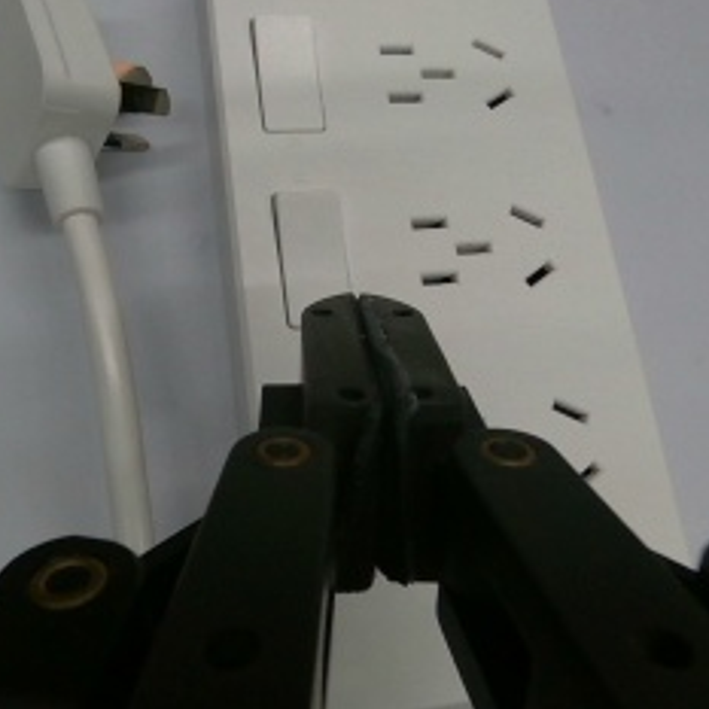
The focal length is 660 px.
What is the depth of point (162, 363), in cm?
15.2
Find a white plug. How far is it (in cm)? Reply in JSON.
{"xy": [53, 95], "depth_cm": 12.6}
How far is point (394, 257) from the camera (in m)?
0.14
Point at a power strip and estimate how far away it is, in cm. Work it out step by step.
Pixel: (412, 187)
Edge pixels: (236, 290), (609, 255)
Size in the image = √((609 - 236)² + (290 - 255)²) = 375 px
Real size ≈ 8.4 cm
Distance from the camera = focal length × real size / size in the image = 660 × 8.4 / 375 = 14.8 cm
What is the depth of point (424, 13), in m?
0.16
